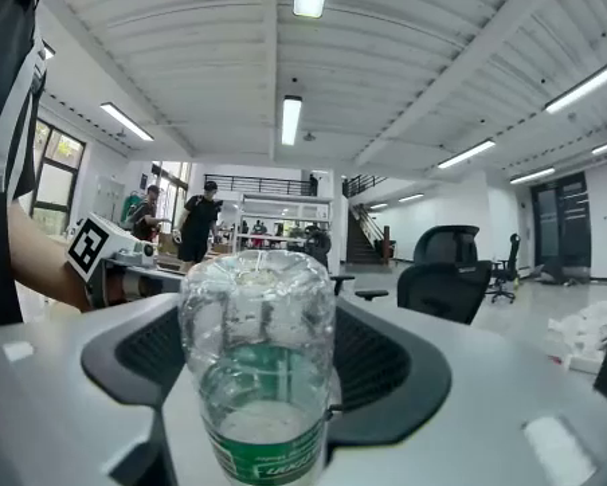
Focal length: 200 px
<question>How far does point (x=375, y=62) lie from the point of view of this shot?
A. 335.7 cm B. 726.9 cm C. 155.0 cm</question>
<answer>C.</answer>
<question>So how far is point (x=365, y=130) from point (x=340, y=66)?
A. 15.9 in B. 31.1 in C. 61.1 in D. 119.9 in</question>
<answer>C.</answer>
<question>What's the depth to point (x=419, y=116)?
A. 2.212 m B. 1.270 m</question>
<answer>A.</answer>
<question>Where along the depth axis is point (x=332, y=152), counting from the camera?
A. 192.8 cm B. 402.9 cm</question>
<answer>B.</answer>
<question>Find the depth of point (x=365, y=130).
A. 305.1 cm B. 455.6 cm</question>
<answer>A.</answer>
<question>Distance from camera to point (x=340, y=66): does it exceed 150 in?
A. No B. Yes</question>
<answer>A.</answer>
